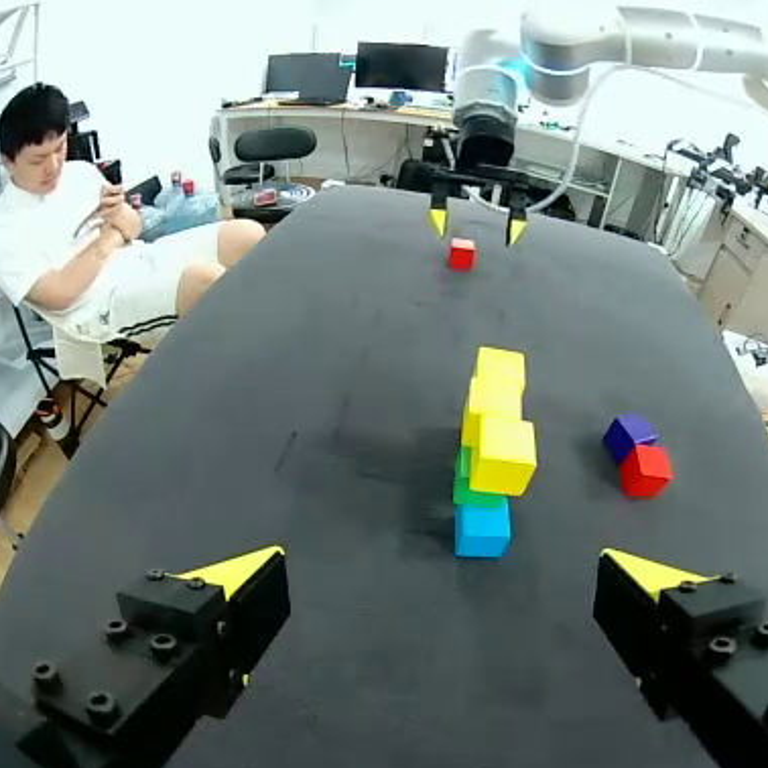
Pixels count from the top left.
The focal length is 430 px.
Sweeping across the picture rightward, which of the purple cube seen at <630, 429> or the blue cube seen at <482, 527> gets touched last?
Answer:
the purple cube
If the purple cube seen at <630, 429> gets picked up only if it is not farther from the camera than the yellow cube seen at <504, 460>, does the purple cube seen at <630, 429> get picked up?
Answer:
no
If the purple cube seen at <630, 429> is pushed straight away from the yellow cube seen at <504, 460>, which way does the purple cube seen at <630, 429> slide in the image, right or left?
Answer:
right
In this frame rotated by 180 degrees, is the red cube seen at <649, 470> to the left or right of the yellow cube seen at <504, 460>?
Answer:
left
